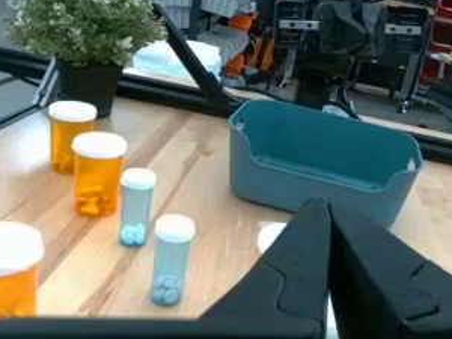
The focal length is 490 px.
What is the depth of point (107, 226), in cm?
42.3
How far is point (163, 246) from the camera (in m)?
0.327
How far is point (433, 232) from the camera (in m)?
0.530
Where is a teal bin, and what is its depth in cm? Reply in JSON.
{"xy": [309, 154], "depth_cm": 60.9}
